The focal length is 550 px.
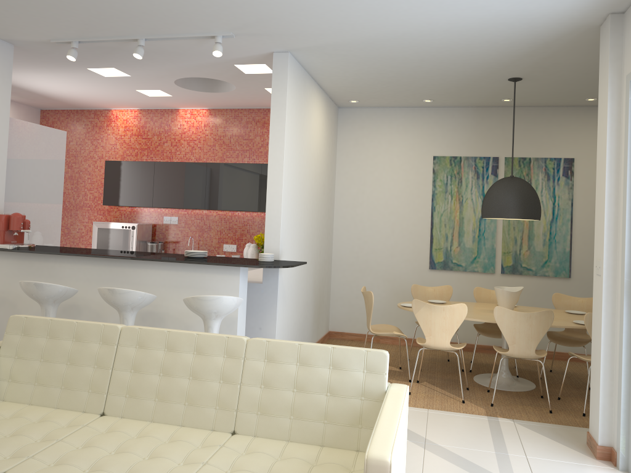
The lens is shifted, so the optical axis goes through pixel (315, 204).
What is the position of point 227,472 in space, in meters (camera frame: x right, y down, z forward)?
(-0.40, 1.22, 2.49)

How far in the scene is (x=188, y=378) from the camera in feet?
9.95

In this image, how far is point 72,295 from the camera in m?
4.54

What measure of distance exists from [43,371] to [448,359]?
465cm

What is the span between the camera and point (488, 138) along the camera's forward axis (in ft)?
23.3

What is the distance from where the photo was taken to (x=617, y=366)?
3801 millimetres

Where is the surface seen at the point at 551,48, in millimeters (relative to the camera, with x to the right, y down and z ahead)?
(2071, -1366, 4794)

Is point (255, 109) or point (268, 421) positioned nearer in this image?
point (268, 421)

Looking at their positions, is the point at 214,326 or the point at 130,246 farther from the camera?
the point at 130,246

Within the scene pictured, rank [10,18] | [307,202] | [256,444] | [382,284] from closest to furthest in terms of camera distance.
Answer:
[256,444] < [10,18] < [307,202] < [382,284]

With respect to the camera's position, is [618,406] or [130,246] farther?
[130,246]

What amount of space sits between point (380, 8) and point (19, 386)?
3.48m

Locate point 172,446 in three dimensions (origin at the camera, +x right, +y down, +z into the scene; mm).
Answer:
(-708, 1196, 2696)

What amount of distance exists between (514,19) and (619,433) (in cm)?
305

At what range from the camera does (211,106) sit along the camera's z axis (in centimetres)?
792

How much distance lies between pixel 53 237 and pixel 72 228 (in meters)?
2.35

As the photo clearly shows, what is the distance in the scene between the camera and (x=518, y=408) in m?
4.90

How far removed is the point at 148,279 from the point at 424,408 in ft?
8.70

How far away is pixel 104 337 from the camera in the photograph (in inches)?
126

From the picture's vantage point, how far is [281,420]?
2.85 m

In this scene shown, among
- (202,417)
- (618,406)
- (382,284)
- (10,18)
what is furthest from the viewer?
(382,284)

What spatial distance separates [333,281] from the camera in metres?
7.51

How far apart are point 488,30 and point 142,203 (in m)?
5.37
